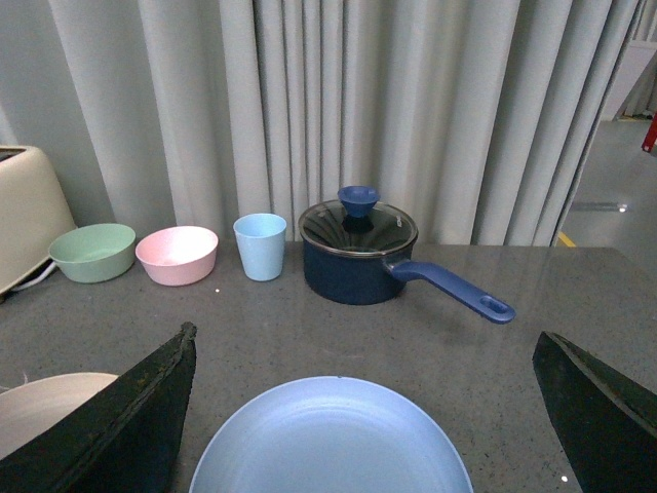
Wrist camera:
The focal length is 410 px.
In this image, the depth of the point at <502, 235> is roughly 72.7 centimetres.
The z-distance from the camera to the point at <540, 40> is 54.6 centimetres.
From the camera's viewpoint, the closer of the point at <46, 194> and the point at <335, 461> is the point at <335, 461>.
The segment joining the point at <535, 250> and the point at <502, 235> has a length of 6.2 centimetres.
